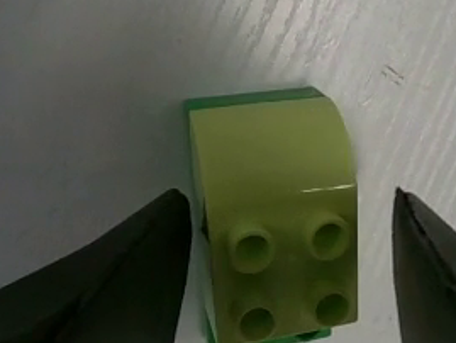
The longest side of the lime-and-green brick near (273, 163) is approximately 0.054 m.
The width of the lime-and-green brick near (273, 163) is 0.032 m.
As far as I can tell, the lime-and-green brick near (273, 163) is 0.135 m from the camera.
